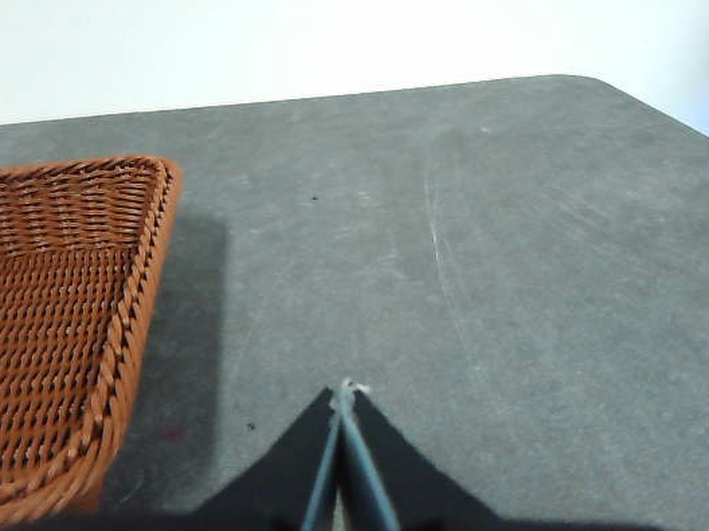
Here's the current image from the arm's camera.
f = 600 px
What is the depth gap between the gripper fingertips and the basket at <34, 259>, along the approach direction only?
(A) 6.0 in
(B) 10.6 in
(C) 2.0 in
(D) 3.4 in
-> (B) 10.6 in
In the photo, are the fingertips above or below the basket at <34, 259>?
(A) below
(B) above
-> (A) below
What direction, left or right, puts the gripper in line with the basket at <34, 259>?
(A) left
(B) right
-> (A) left
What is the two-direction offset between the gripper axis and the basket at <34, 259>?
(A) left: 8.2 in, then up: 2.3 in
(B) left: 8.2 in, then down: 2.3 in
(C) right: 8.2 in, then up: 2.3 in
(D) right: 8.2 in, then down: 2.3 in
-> (B) left: 8.2 in, then down: 2.3 in
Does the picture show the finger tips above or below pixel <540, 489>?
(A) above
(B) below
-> (A) above
